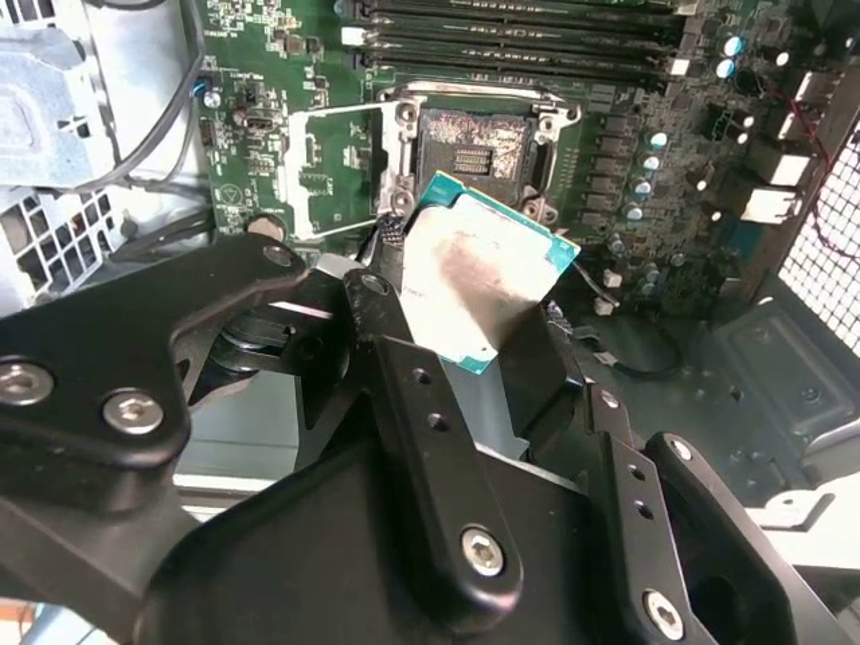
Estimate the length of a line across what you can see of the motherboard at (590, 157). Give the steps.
True span ≈ 30.3 cm
Endpoints: (208, 157), (814, 157)
Span in pixels = 814 − 208 = 606 px
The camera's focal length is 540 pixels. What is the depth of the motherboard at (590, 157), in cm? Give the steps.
Distance = focal length × true span ÷ span in pixels = 540 × 30.3 ÷ 606 = 27.0 cm
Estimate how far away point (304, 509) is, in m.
0.064
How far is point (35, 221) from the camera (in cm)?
24.8
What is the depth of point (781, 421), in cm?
23.3
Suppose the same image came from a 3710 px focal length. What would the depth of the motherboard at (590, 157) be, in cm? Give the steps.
Distance = focal length × true span ÷ span in pixels = 3710 × 30.3 ÷ 606 = 185.5 cm
